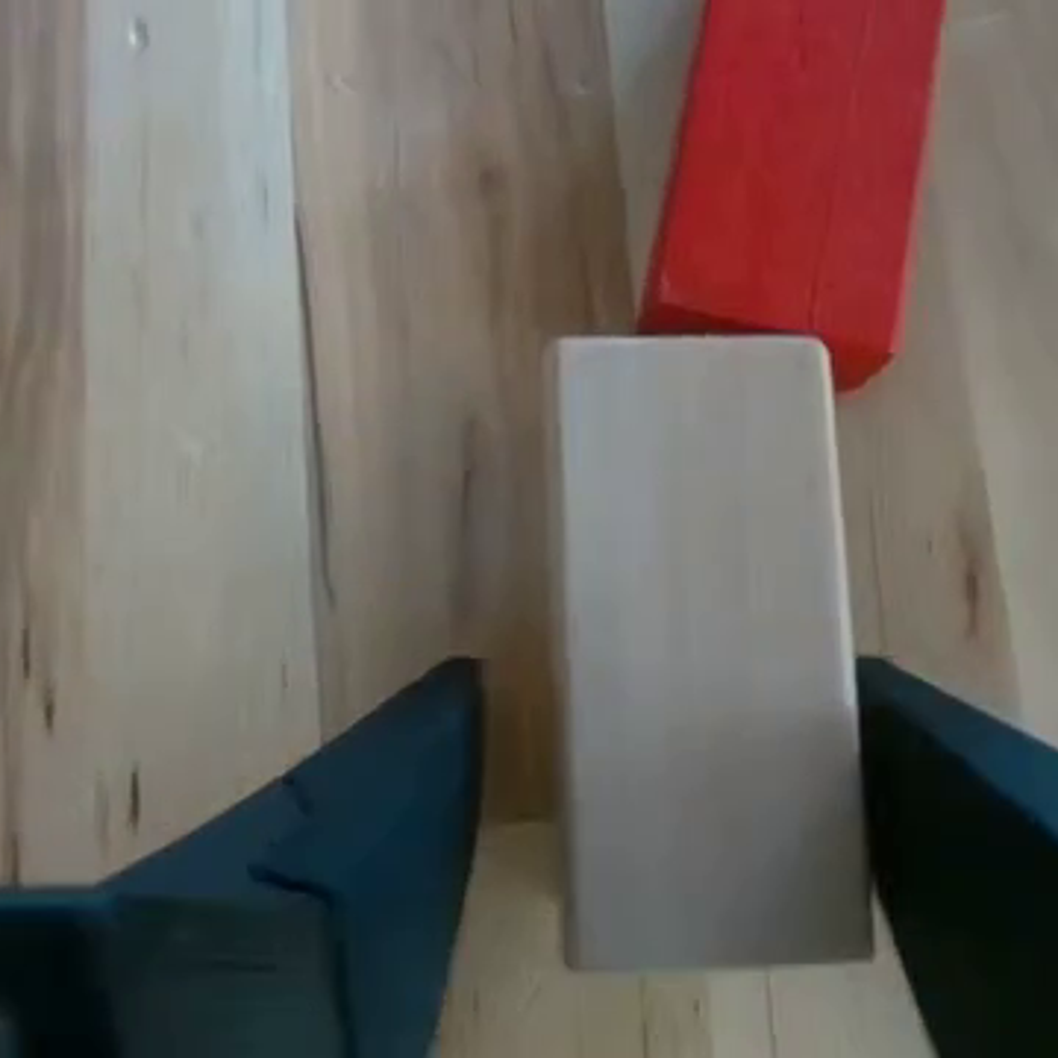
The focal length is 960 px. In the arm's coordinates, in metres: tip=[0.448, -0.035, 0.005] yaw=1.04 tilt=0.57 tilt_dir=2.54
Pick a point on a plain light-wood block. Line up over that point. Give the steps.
Plain light-wood block: at (697, 648)
Spot straight below the gripper: (676, 694)
Offset right in the picture ≈ 0.000 m
Offset up in the picture ≈ 0.004 m
Picture right, in the arm's axes = (cos(yaw), sin(yaw)) = (cos(1.04), sin(1.04)) = (0.506, 0.862)
Picture up, in the arm's axes = (-sin(yaw), cos(yaw)) = (-0.862, 0.506)
Move = offset right · picture right + offset up · picture up = 0.000 · (0.506, 0.862) + 0.004 · (-0.862, 0.506) = (-0.003, 0.002) m
New position = tip + move = (0.448, -0.035) + (-0.003, 0.002) = (0.445, -0.033) m
Length of the move = √((-0.003)² + 0.002²) = 0.004 m
Lined up before the move (within 0.02 m)? 0.004 < 0.02, so yes
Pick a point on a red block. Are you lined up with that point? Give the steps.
Red block: at (794, 177)
Spot straight below the gripper: (676, 694)
Offset right in the picture ≈ 0.016 m
Offset up in the picture ≈ 0.062 m
Picture right, in the arm's axes = (cos(yaw), sin(yaw)) = (cos(1.04), sin(1.04)) = (0.506, 0.862)
Picture up, in the arm's axes = (-sin(yaw), cos(yaw)) = (-0.862, 0.506)
Move = offset right · picture right + offset up · picture up = 0.016 · (0.506, 0.862) + 0.062 · (-0.862, 0.506) = (-0.045, 0.045) m
New position = tip + move = (0.448, -0.035) + (-0.045, 0.045) = (0.403, 0.010) m
Length of the move = √((-0.045)² + 0.045²) = 0.064 m
Lined up (within 0.02 m)? 0.064 ≥ 0.02, so no
